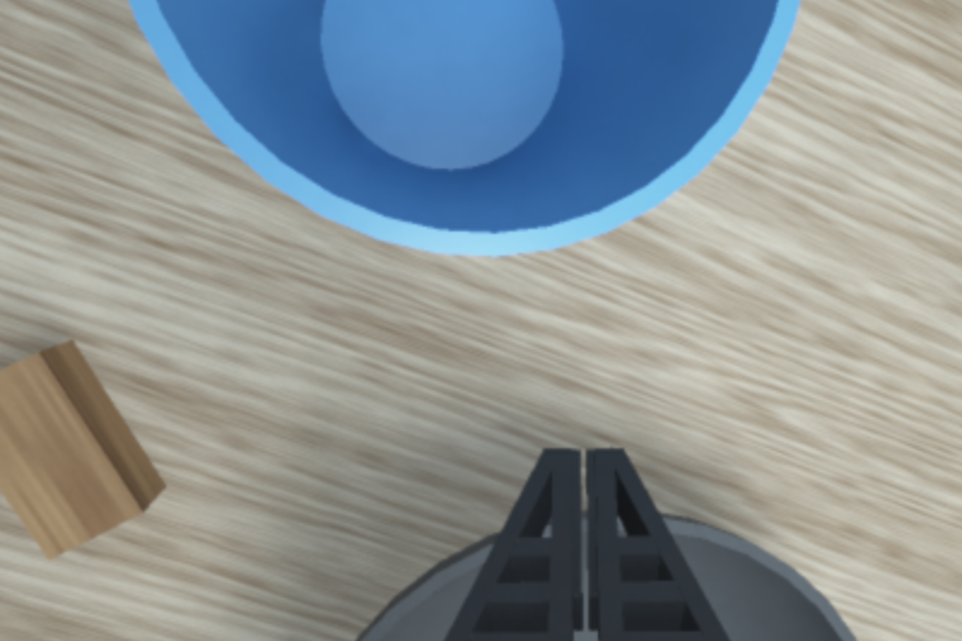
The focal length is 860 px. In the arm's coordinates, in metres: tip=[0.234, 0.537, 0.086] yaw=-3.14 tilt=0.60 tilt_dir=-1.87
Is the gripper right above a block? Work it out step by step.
Block: at (56, 447)
Where the gripper would land if it went straight down: (501, 351)
Offset right in the image: about -0.099 m
Offset up in the image: about -0.013 m
Image right, in the arm's axes = (cos(yaw), sin(yaw)) = (cos(-3.14), sin(-3.14)) = (-1.000, -0.002)
Image up, in the arm's axes = (-sin(yaw), cos(yaw)) = (0.002, -1.000)
Move = offset right * image right + offset up * image up = -0.099 * (-1.000, -0.002) + (-0.013) * (0.002, -1.000) = (0.099, 0.013) m
Goal = tip + move = (0.234, 0.537) + (0.099, 0.013) = (0.333, 0.550) m
Distance to move = sqrt(0.099^2 + 0.013^2) = 0.100 m
Lined up (within 0.02 m)? 0.100 >= 0.02, so no
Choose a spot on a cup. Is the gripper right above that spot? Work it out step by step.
Cup: at (468, 59)
Where the gripper would land if it went straight down: (501, 351)
Offset right in the image: about -0.006 m
Offset up in the image: about 0.070 m
Image right, in the arm's axes = (cos(yaw), sin(yaw)) = (cos(-3.14), sin(-3.14)) = (-1.000, -0.002)
Image up, in the arm's axes = (-sin(yaw), cos(yaw)) = (0.002, -1.000)
Move = offset right * image right + offset up * image up = -0.006 * (-1.000, -0.002) + 0.070 * (0.002, -1.000) = (0.006, -0.070) m
Goal = tip + move = (0.234, 0.537) + (0.006, -0.070) = (0.240, 0.467) m
Distance to move = sqrt(0.006^2 + (-0.070)^2) = 0.070 m
Lined up (within 0.02 m)? 0.070 >= 0.02, so no
